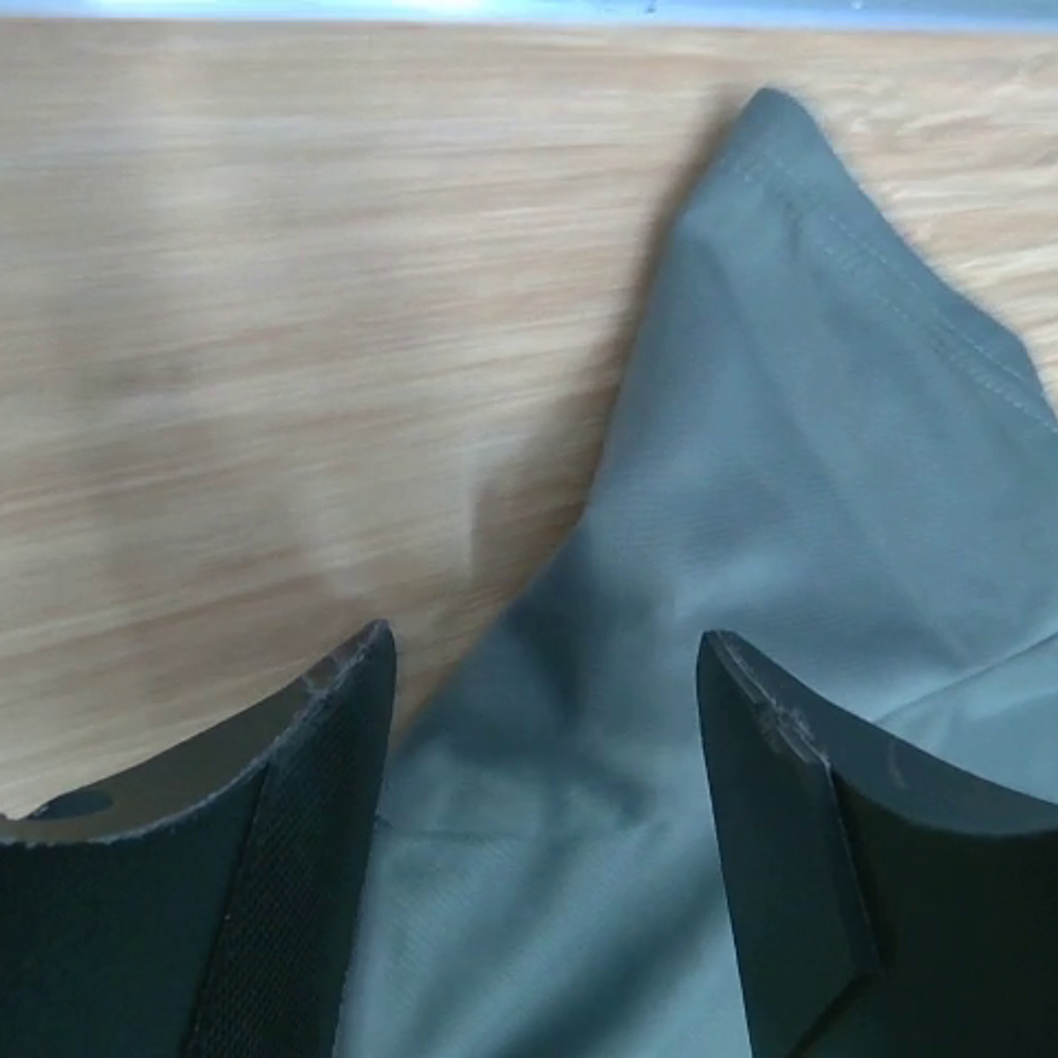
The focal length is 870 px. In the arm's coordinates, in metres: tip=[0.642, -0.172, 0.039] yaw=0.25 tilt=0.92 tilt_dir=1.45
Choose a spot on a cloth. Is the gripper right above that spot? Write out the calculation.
Cloth: at (834, 441)
Spot straight below the gripper: (515, 627)
Offset right in the image ≈ 0.078 m
Offset up in the image ≈ 0.038 m
Image right, in the arm's axes = (cos(yaw), sin(yaw)) = (cos(0.25), sin(0.25)) = (0.969, 0.247)
Image up, in the arm's axes = (-sin(yaw), cos(yaw)) = (-0.247, 0.969)
Move = offset right × image right + offset up × image up = 0.078 × (0.969, 0.247) + 0.038 × (-0.247, 0.969) = (0.066, 0.056) m
Goal = tip + move = (0.642, -0.172) + (0.066, 0.056) = (0.708, -0.116) m
Length of the move = √(0.066² + 0.056²) = 0.087 m
Lined up (within 0.02 m)? 0.087 ≥ 0.02, so no
